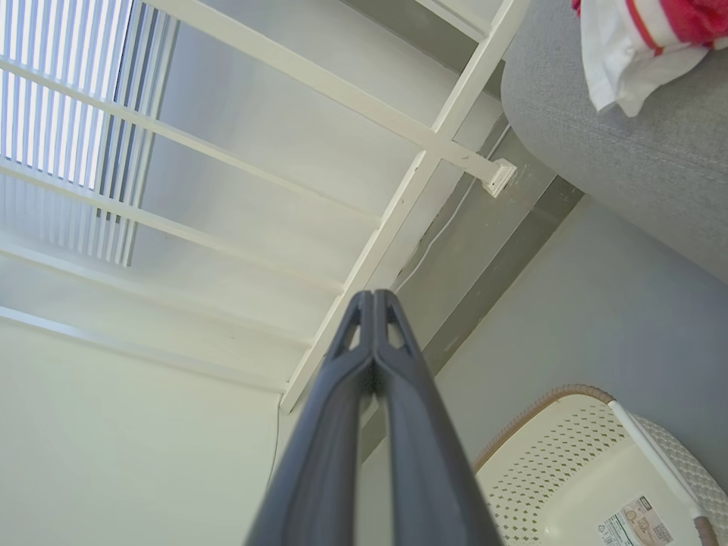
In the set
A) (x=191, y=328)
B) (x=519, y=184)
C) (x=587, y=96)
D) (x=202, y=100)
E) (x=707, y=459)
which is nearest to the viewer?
(x=587, y=96)

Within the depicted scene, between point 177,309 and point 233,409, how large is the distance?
12.70 inches

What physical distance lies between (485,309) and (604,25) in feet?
1.78

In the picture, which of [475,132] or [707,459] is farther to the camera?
[475,132]

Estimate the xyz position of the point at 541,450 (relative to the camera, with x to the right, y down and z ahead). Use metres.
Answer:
(0.238, 0.237, 0.494)

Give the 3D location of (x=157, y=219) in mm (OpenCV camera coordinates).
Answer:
(-525, -135, 935)

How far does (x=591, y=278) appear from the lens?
53.4cm

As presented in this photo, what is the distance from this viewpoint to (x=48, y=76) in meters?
0.70

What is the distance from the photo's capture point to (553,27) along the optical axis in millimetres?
262

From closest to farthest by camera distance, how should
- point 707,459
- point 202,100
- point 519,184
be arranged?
1. point 707,459
2. point 519,184
3. point 202,100

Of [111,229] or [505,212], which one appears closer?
[505,212]

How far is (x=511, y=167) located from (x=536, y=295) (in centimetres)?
22.5

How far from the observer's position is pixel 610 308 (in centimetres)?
49.7

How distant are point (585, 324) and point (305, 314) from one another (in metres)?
0.79

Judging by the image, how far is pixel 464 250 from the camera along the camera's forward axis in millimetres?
731

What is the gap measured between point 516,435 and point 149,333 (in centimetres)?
89.7

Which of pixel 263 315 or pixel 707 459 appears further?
pixel 263 315

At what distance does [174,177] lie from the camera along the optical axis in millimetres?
929

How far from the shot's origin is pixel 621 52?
20.2cm

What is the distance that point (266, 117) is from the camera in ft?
2.86

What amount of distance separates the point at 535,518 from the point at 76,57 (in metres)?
1.12

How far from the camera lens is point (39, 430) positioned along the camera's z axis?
836 millimetres

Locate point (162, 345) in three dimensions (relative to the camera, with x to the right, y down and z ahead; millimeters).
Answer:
(-531, 193, 972)
